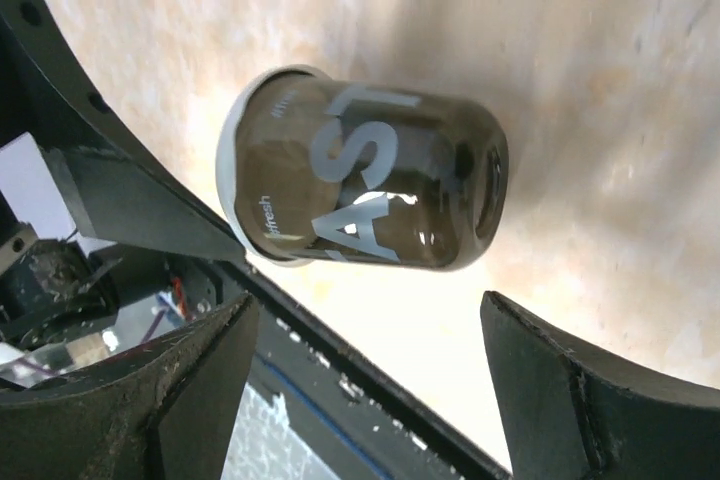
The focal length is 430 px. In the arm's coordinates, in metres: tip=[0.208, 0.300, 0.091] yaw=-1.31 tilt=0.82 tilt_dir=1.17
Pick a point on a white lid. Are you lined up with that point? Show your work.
White lid: pixel (225, 154)
Where the gripper would land if lowered vertically: (480, 235)
Error right in the image ≈ -0.064 m
Error up in the image ≈ 0.044 m
Image right, in the arm's axes = (cos(yaw), sin(yaw)) = (cos(-1.31), sin(-1.31)) = (0.258, -0.966)
Image up, in the arm's axes = (-sin(yaw), cos(yaw)) = (0.966, 0.258)
Move = error right × image right + error up × image up = -0.064 × (0.258, -0.966) + 0.044 × (0.966, 0.258) = (0.026, 0.073) m
Goal = tip + move = (0.208, 0.300) + (0.026, 0.073) = (0.234, 0.373) m
Distance to move = √(0.026² + 0.073²) = 0.077 m
Lined up (within 0.02 m)? 0.077 ≥ 0.02, so no
